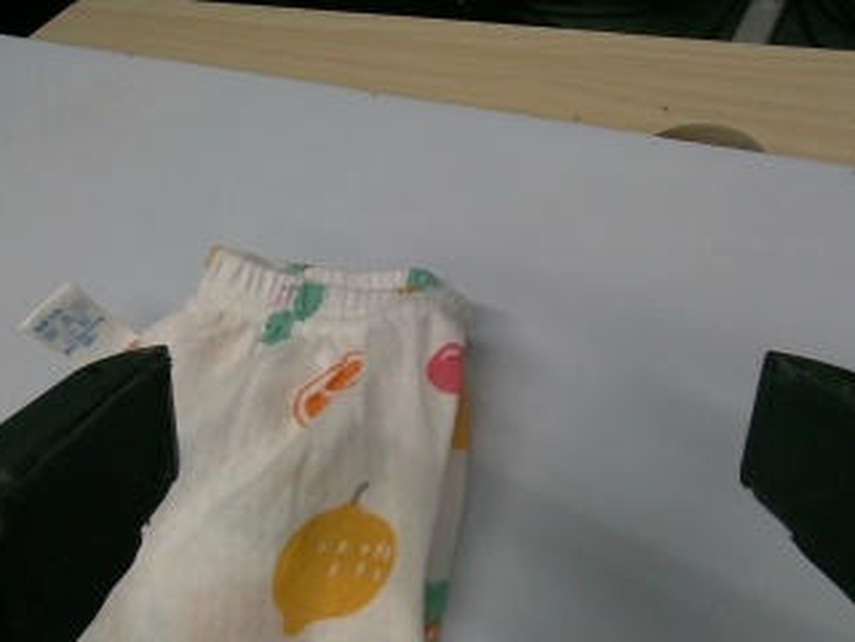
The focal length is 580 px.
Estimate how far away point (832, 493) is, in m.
0.073
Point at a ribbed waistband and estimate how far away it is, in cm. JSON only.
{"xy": [321, 282], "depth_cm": 19.7}
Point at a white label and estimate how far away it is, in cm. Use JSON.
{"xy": [76, 325], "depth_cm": 18.6}
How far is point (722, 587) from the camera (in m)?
0.134
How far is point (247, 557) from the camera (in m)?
0.158
